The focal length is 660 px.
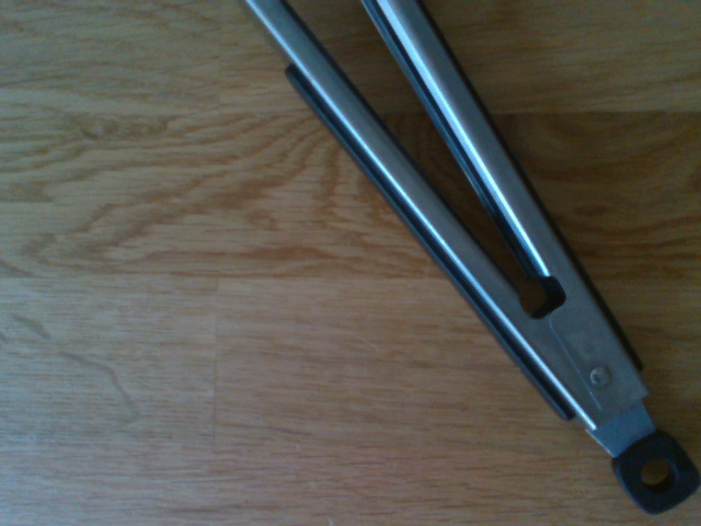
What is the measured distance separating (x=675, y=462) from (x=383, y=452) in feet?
0.271

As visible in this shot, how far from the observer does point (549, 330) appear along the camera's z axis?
184mm

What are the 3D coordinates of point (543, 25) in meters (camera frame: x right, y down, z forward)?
(0.060, -0.072, 0.208)

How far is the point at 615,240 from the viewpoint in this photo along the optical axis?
20.4cm

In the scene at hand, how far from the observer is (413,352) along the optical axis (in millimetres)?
204

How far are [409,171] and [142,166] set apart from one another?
86mm

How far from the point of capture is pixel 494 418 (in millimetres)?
202

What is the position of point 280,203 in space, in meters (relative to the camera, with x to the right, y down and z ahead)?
(-0.022, -0.017, 0.208)

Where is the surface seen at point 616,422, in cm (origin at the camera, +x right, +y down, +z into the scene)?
(7.4, 4.6, 18.7)

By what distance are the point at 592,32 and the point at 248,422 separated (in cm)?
16.1

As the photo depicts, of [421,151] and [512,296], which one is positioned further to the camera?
[421,151]

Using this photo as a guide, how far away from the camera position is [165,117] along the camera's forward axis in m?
0.211

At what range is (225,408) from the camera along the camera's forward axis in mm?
205

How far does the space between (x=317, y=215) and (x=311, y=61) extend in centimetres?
4.8

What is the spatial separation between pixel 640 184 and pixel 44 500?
206mm

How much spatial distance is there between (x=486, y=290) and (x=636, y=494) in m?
0.072

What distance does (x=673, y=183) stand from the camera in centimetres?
20.4

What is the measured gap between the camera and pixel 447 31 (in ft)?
0.686

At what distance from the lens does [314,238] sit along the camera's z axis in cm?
20.7

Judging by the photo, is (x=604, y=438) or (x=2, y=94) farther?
(x=2, y=94)
